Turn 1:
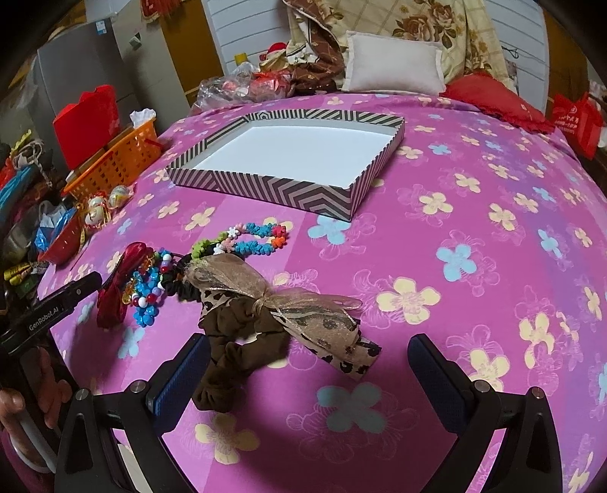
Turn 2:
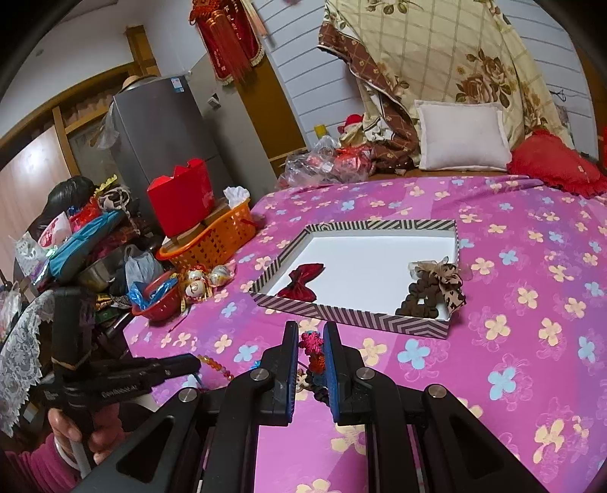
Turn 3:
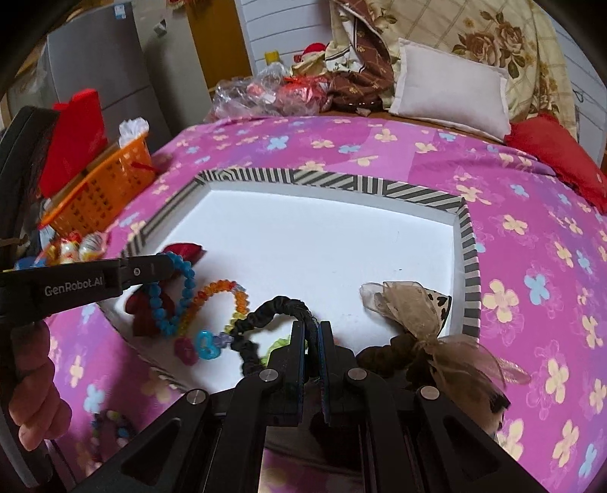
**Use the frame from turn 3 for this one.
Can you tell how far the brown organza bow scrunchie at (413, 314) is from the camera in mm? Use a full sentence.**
From the lens, the brown organza bow scrunchie at (413, 314) is about 118 millimetres away.

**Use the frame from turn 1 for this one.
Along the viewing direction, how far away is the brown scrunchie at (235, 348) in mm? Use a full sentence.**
The photo places the brown scrunchie at (235, 348) at a depth of 132 millimetres.

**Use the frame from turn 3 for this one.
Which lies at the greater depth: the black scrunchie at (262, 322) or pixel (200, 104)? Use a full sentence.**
Between the black scrunchie at (262, 322) and pixel (200, 104), the more distant from the lens is pixel (200, 104).

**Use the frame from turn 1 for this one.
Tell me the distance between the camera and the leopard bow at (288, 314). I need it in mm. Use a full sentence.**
The z-distance from the camera to the leopard bow at (288, 314) is 128 millimetres.

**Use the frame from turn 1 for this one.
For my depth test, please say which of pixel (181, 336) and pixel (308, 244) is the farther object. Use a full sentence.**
Ranking pixel (181, 336) and pixel (308, 244) by depth, the farther comes out as pixel (308, 244).

